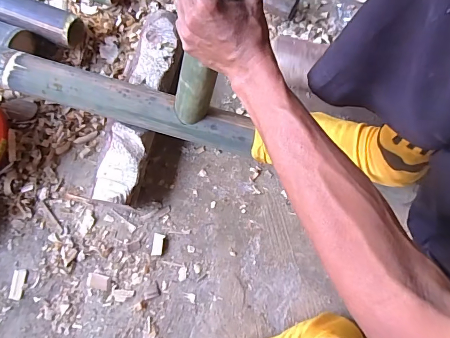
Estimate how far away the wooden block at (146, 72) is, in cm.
56.6
